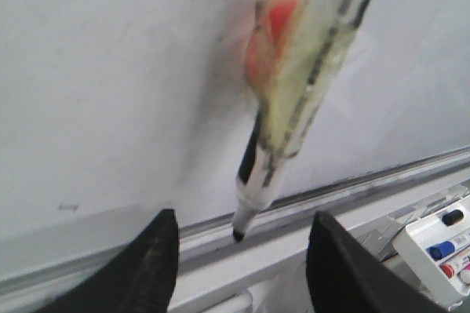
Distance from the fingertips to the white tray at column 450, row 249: 43 centimetres.
